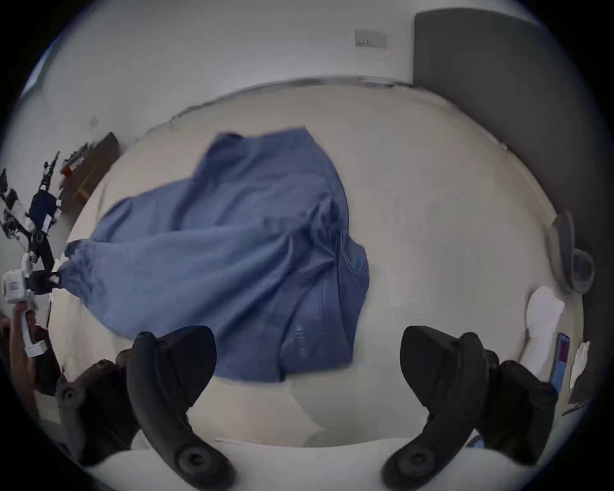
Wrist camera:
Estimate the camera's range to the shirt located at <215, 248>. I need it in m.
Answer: I'd estimate 0.188 m.
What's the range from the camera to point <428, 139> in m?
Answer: About 0.282 m.
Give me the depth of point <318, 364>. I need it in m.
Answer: 0.131 m or so.
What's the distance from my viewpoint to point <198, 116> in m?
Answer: Maybe 0.607 m.
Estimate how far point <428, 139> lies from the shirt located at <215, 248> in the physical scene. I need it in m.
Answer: It's about 0.431 m.
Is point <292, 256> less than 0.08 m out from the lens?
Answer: No
